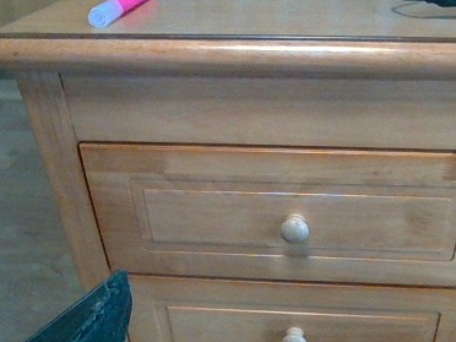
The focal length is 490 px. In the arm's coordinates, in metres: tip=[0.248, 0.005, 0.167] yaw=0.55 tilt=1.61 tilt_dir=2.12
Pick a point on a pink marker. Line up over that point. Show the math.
Pink marker: pixel (124, 3)
Going straight down, the gripper lands: below the picture
Gap right in the picture ≈ -0.142 m
Gap up in the picture ≈ 0.357 m
Picture right, in the arm's axes = (cos(yaw), sin(yaw)) = (cos(0.55), sin(0.55)) = (0.853, 0.523)
Picture up, in the arm's axes = (-sin(yaw), cos(yaw)) = (-0.523, 0.853)
Move = gap right × picture right + gap up × picture up = -0.142 × (0.853, 0.523) + 0.357 × (-0.523, 0.853) = (-0.308, 0.230) m
Target = tip + move = (0.248, 0.005) + (-0.308, 0.230) = (-0.060, 0.235) m
Length of the move = √((-0.308)² + 0.230²) = 0.384 m
Lined up before moving (within 0.02 m)? 0.384 ≥ 0.02, so no
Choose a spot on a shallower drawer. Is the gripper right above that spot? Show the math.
Shallower drawer: pixel (300, 331)
Going straight down, the gripper lands: below the picture
Gap right in the picture ≈ 0.002 m
Gap up in the picture ≈ 0.300 m
Picture right, in the arm's axes = (cos(yaw), sin(yaw)) = (cos(0.55), sin(0.55)) = (0.853, 0.523)
Picture up, in the arm's axes = (-sin(yaw), cos(yaw)) = (-0.523, 0.853)
Move = gap right × picture right + gap up × picture up = 0.002 × (0.853, 0.523) + 0.300 × (-0.523, 0.853) = (-0.155, 0.257) m
Target = tip + move = (0.248, 0.005) + (-0.155, 0.257) = (0.093, 0.262) m
Length of the move = √((-0.155)² + 0.257²) = 0.300 m
Lined up (within 0.02 m)? 0.300 ≥ 0.02, so no
